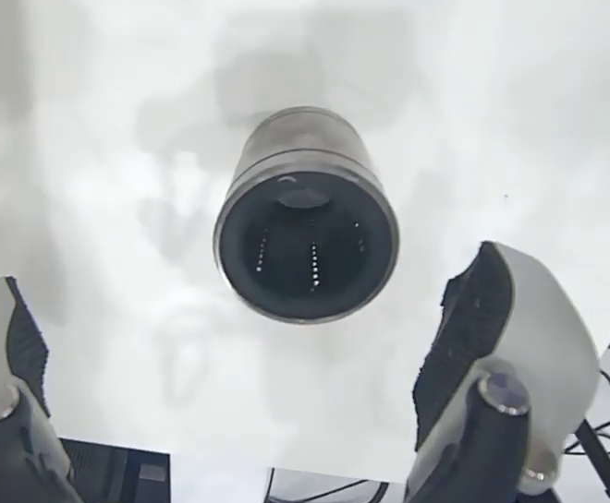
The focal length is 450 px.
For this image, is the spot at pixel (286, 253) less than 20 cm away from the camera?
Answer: yes
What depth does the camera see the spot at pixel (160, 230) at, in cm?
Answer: 19.8 cm
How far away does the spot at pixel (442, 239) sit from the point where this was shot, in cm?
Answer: 20.1 cm
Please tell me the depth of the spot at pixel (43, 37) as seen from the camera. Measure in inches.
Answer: 6.2 in
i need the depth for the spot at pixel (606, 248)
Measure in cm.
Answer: 20.3 cm
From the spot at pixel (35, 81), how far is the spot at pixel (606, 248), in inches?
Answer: 10.0 in
